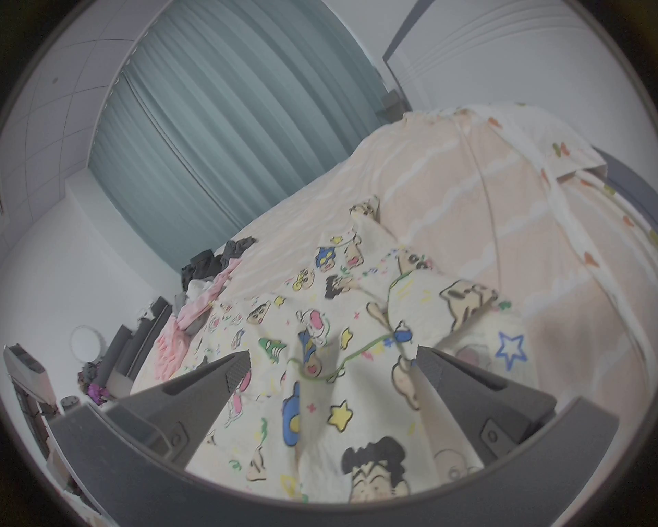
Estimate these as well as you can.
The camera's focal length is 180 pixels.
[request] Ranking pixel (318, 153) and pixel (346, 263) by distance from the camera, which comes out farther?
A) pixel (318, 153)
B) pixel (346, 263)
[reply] A
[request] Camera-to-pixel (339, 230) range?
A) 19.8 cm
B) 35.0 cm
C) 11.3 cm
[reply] B
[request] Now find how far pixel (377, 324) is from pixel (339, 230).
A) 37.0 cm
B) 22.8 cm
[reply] B
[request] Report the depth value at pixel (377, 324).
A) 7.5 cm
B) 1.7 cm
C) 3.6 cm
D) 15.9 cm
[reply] D
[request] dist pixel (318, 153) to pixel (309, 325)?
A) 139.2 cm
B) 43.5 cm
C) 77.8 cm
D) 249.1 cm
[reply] A
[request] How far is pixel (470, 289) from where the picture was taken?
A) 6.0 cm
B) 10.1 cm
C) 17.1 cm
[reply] B
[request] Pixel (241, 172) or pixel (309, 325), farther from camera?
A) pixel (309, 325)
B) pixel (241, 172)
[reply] B
